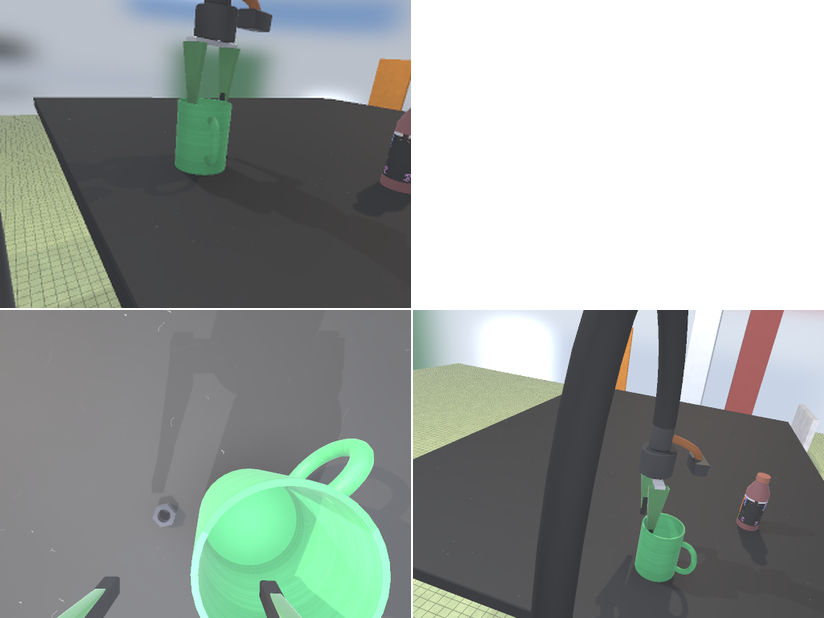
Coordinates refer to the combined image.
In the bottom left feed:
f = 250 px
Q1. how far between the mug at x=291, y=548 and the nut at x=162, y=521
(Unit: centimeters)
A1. 10.2 centimeters

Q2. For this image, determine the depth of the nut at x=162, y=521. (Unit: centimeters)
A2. 19.5 centimeters

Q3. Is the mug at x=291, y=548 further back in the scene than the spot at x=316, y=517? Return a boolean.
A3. true

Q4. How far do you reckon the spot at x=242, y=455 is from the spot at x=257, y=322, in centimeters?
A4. 10.5 centimeters

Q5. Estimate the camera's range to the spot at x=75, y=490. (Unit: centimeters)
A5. 20.2 centimeters

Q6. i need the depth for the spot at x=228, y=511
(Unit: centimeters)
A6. 19.7 centimeters

